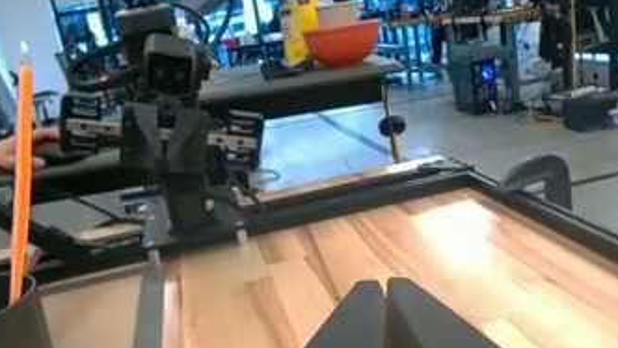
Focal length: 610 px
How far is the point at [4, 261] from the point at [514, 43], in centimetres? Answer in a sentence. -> The vector from the point at [4, 261] to the point at [514, 43] has a length of 509 cm.
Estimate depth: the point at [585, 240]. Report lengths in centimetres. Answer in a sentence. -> Looking through the camera, the point at [585, 240] is about 57 cm away.
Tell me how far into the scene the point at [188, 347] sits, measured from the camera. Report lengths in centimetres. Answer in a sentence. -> By my estimate, the point at [188, 347] is 51 cm from the camera.
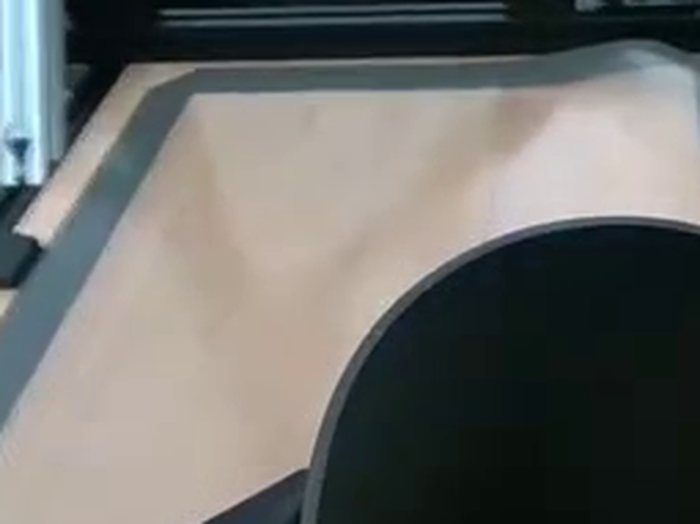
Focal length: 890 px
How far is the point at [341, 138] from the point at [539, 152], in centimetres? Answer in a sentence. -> The vector from the point at [341, 138] to the point at [539, 152] has a length of 9 cm.
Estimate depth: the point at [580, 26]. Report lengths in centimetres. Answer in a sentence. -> Looking through the camera, the point at [580, 26] is about 44 cm away.
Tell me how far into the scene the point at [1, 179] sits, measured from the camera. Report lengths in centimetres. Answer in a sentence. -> By my estimate, the point at [1, 179] is 44 cm from the camera.
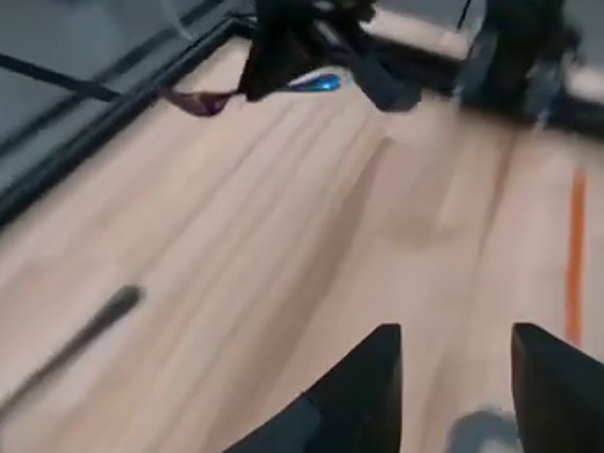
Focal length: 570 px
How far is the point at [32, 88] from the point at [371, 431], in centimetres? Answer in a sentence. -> The vector from the point at [32, 88] to the point at [371, 431] has a length of 281 cm.
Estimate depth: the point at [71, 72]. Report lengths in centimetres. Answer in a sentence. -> Looking through the camera, the point at [71, 72] is about 269 cm away.
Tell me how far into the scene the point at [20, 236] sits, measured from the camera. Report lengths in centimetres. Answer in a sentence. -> By my estimate, the point at [20, 236] is 55 cm from the camera.
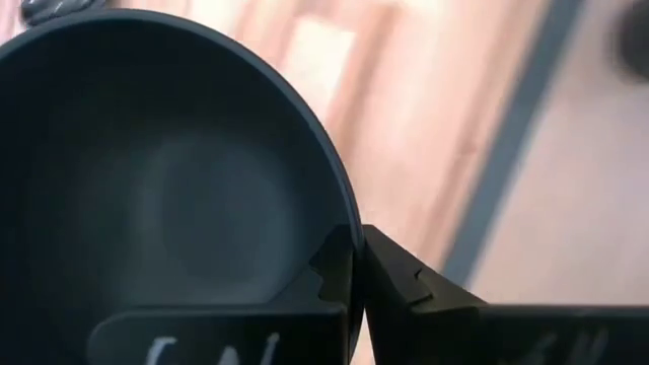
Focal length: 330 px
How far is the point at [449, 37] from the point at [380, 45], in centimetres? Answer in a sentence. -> The vector from the point at [449, 37] to the point at [380, 45] has a length of 5 cm.
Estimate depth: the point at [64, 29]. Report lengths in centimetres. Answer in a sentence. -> Looking through the camera, the point at [64, 29] is about 9 cm away.
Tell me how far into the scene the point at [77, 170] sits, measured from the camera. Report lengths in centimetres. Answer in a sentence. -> By my estimate, the point at [77, 170] is 13 cm from the camera.
